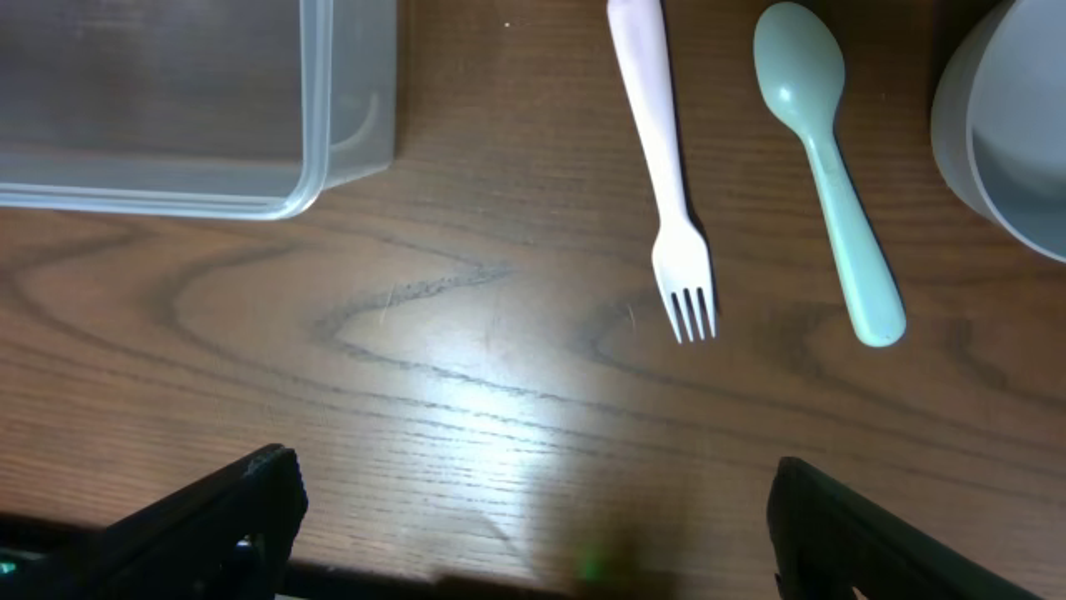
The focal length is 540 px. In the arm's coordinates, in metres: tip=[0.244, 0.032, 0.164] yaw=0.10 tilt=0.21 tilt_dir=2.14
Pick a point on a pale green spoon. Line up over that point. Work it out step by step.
Pale green spoon: at (797, 50)
Going straight down, the gripper lands at: (565, 283)
Error right in the picture ≈ 0.094 m
Error up in the picture ≈ 0.103 m
Picture right, in the arm's axes = (cos(yaw), sin(yaw)) = (cos(0.10), sin(0.10)) = (0.995, 0.100)
Picture up, in the arm's axes = (-sin(yaw), cos(yaw)) = (-0.100, 0.995)
Move = error right * picture right + error up * picture up = 0.094 * (0.995, 0.100) + 0.103 * (-0.100, 0.995) = (0.083, 0.112) m
New position = tip + move = (0.244, 0.032) + (0.083, 0.112) = (0.327, 0.144) m
Length of the move = sqrt(0.083^2 + 0.112^2) = 0.139 m
Lined up before moving (within 0.02 m)? 0.139 >= 0.02, so no
